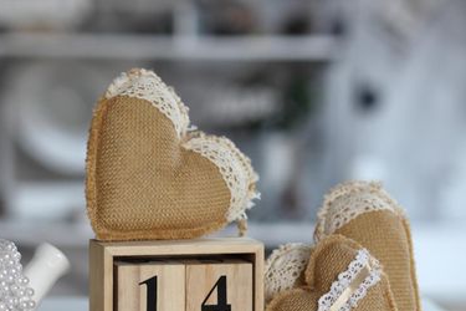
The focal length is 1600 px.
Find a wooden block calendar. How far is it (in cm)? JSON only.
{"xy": [175, 300], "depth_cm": 101.7}
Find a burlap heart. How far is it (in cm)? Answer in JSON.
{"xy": [159, 167], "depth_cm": 103.1}
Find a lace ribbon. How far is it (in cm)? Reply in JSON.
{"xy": [336, 305], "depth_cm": 102.9}
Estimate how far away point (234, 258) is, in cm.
104.2
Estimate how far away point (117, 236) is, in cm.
102.4
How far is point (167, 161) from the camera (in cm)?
103.5
